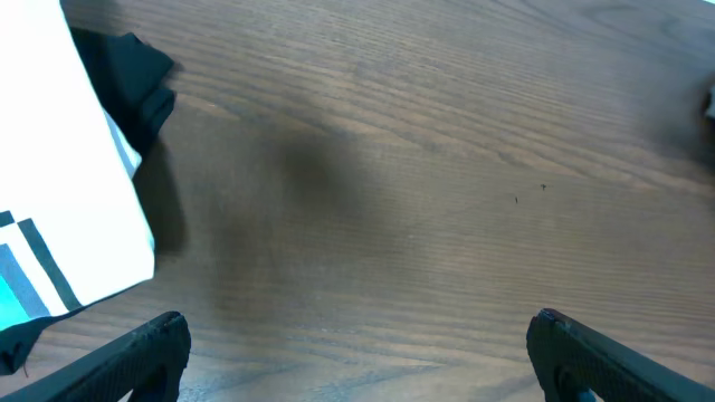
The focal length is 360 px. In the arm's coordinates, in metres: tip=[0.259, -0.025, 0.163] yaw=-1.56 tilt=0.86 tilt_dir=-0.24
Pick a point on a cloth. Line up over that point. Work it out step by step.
Cloth: pixel (75, 233)
Going straight down, the gripper lands at: (290, 336)
Gap right in the image: about -0.115 m
Gap up in the image: about 0.044 m
Image right, in the arm's axes = (cos(yaw), sin(yaw)) = (cos(-1.56), sin(-1.56)) = (0.011, -1.000)
Image up, in the arm's axes = (-sin(yaw), cos(yaw)) = (1.000, 0.011)
Move = gap right * image right + gap up * image up = -0.115 * (0.011, -1.000) + 0.044 * (1.000, 0.011) = (0.043, 0.115) m
Target = tip + move = (0.259, -0.025) + (0.043, 0.115) = (0.302, 0.090) m
Length of the move = sqrt(0.043^2 + 0.115^2) = 0.123 m
Lined up before moving (within 0.02 m)? 0.123 >= 0.02, so no
